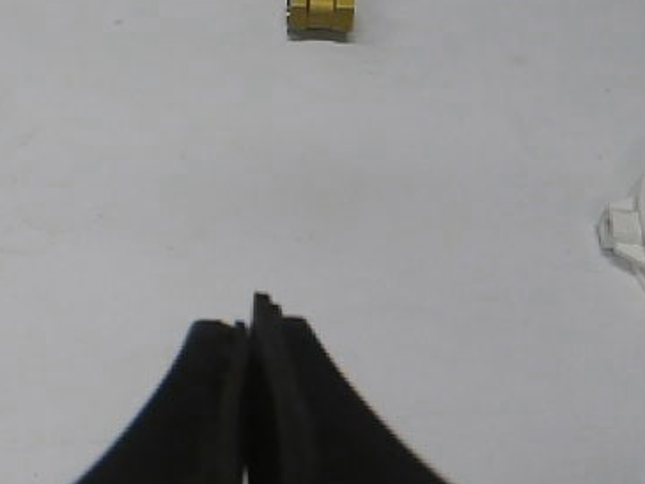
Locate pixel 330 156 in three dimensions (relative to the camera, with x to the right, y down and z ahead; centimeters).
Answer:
(0.4, -4.0, 41.3)

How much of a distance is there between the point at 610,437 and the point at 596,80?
0.632ft

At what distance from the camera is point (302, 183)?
40.3cm

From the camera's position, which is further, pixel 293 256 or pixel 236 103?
pixel 236 103

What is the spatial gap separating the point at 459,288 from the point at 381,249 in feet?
0.121

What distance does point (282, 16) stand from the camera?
46.1 cm

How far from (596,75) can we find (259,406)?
0.394 meters

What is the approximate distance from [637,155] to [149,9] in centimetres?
25.8

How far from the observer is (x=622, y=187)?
1.391 feet

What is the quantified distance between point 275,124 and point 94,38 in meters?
0.109

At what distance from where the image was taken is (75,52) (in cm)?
43.1

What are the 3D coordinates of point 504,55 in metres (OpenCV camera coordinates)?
(0.095, -0.098, 0.463)

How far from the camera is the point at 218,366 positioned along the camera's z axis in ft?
0.360

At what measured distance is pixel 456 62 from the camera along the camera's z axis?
456 mm

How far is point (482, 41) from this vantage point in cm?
46.7

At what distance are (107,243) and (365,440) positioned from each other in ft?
0.984

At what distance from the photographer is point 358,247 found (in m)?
0.387

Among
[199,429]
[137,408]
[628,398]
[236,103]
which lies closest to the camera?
[199,429]

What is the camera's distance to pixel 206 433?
0.090 meters

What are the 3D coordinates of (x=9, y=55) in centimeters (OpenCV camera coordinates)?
(-15.9, -9.4, 42.5)

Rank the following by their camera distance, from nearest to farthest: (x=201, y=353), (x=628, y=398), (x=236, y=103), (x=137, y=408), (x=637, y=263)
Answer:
(x=201, y=353)
(x=137, y=408)
(x=628, y=398)
(x=637, y=263)
(x=236, y=103)

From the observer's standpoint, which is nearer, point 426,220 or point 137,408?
point 137,408

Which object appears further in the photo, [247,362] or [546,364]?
[546,364]
